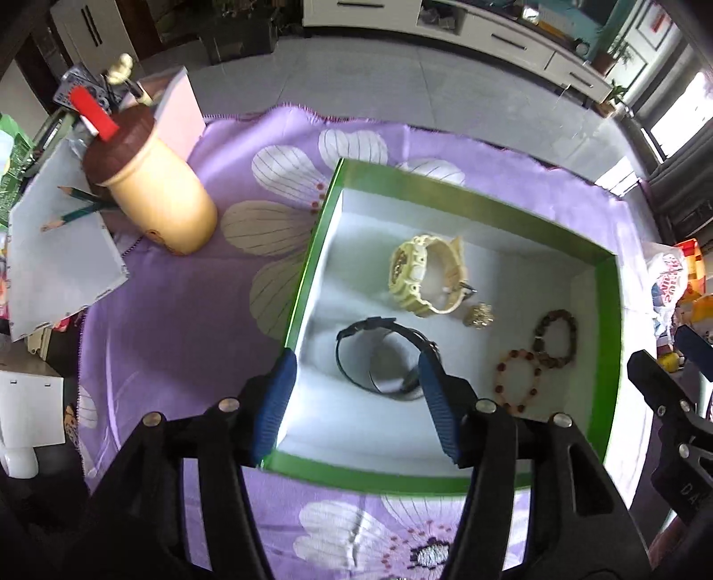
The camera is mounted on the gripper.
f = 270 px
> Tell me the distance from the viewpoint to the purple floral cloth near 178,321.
20.5cm
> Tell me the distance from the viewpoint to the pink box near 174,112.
19.4cm
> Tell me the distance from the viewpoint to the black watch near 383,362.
20.8cm
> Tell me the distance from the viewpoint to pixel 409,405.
19.9cm
